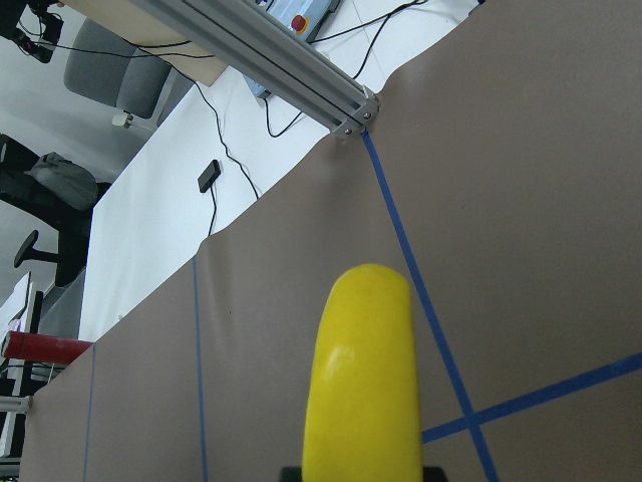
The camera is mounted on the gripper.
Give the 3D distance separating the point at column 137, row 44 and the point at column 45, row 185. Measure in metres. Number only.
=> 1.686
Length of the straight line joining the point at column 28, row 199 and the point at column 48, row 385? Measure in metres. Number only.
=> 1.587
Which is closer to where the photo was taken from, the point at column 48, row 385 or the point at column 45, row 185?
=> point at column 48, row 385
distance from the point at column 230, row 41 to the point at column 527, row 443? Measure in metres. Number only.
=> 0.448
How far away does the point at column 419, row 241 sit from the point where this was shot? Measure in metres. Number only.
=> 0.481
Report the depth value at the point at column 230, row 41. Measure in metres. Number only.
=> 0.465
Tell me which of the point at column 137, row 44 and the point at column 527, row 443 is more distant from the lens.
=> point at column 137, row 44
